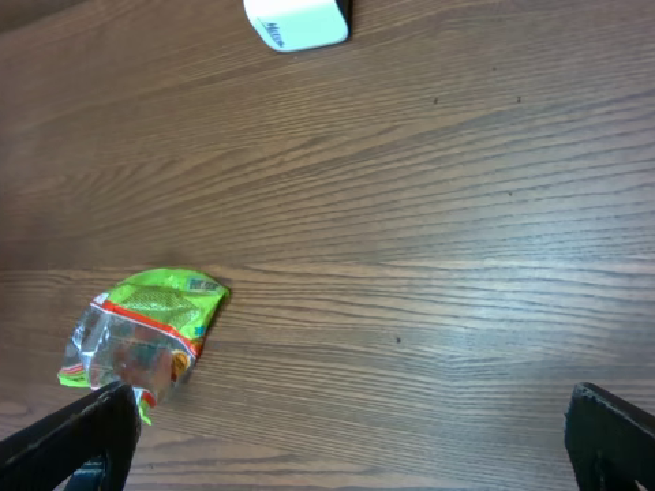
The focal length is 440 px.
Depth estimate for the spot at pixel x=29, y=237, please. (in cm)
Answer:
59.3
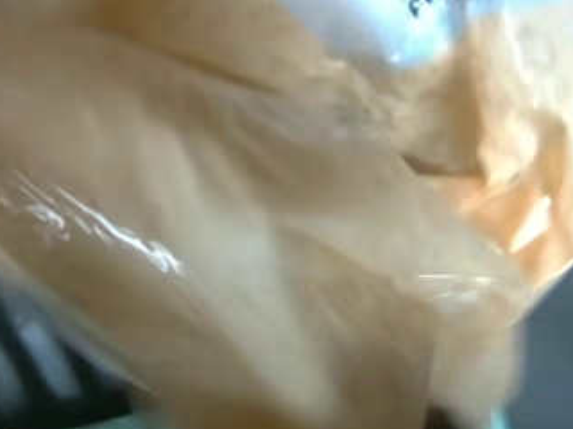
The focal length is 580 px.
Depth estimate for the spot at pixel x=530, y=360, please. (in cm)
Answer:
17.6
